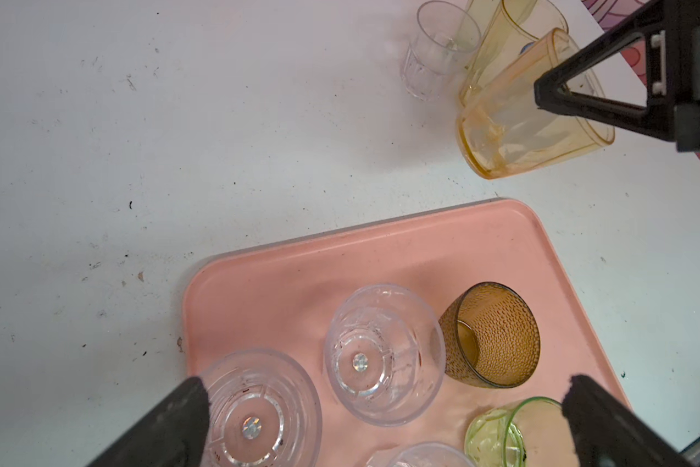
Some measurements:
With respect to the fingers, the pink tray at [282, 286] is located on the left.
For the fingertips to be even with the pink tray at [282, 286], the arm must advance 20.2 cm.
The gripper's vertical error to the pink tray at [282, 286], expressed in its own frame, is 13.4 cm down.
